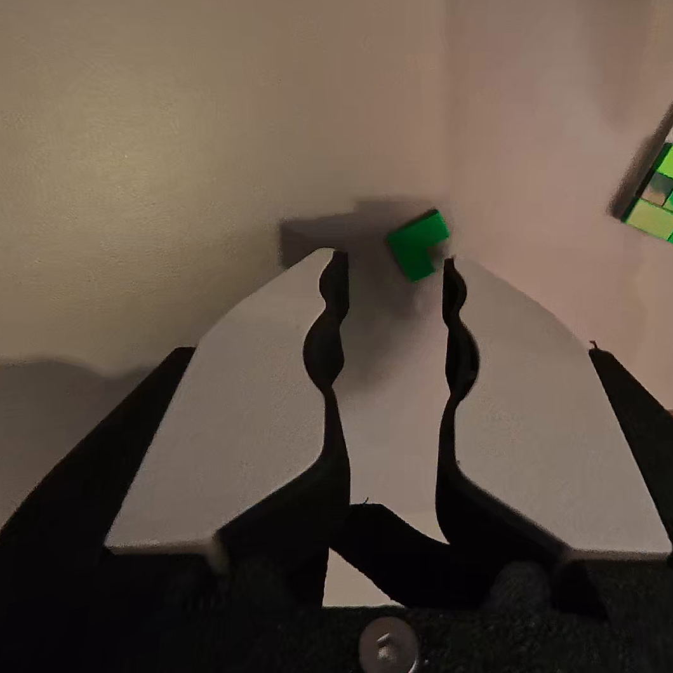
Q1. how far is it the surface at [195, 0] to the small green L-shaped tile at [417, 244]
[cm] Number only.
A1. 7.8

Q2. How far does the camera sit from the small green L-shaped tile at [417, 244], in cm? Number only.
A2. 14.0

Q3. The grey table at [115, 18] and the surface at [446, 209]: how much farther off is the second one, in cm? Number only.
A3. 2.3

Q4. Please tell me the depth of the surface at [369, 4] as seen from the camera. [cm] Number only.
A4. 11.4

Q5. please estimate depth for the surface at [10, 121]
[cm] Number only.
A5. 12.7

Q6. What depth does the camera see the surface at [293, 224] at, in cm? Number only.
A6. 14.0

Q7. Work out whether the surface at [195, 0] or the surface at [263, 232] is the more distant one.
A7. surface at [263, 232]

